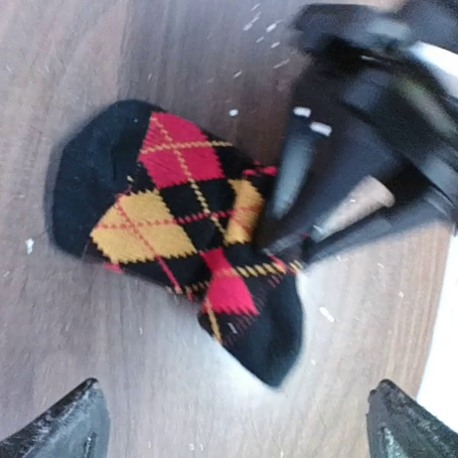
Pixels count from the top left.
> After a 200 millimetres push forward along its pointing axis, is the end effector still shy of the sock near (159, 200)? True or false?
false
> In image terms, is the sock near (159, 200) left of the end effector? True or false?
true
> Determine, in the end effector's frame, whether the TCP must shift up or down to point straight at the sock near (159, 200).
up
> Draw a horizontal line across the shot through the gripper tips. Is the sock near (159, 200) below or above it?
above
